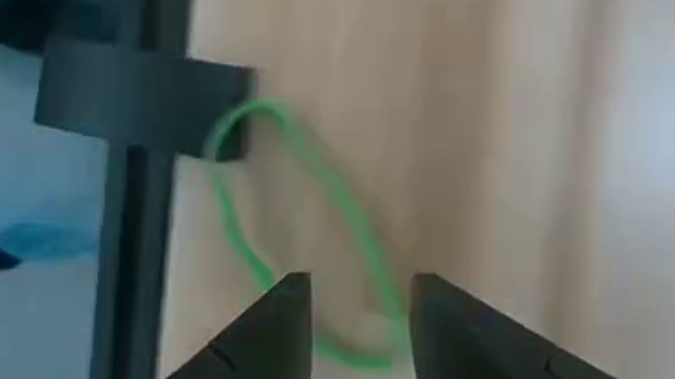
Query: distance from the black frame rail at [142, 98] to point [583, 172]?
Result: 11.5cm
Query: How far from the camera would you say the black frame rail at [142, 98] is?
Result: 15.8cm
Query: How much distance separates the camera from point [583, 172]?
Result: 15.0cm
